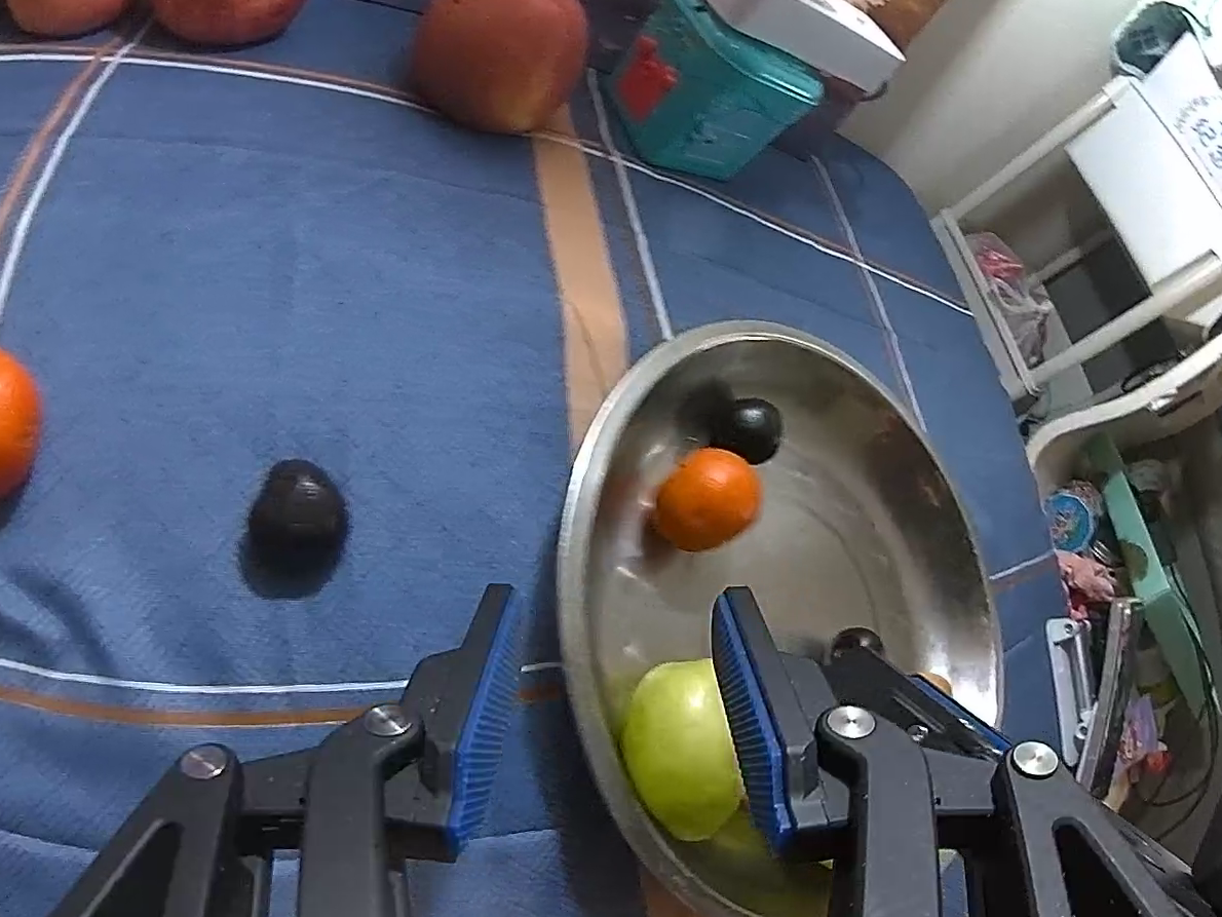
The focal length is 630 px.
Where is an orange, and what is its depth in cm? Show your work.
Location: (712, 493)
Opposite edges: (668, 540), (746, 462)
Apparent size = sqrt((746 - 668)^2 + (540 - 462)^2) = 110 px
Physical size ≈ 3.6 cm
Distance from the camera = focal length * physical size / apparent size = 630 * 3.6 / 110 = 20.6 cm
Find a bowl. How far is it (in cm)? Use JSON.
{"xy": [860, 535], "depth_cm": 27.8}
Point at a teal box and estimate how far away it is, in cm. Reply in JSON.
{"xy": [700, 94], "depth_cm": 27.2}
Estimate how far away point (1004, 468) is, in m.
0.411
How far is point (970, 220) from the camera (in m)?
0.590
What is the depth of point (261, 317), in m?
0.166
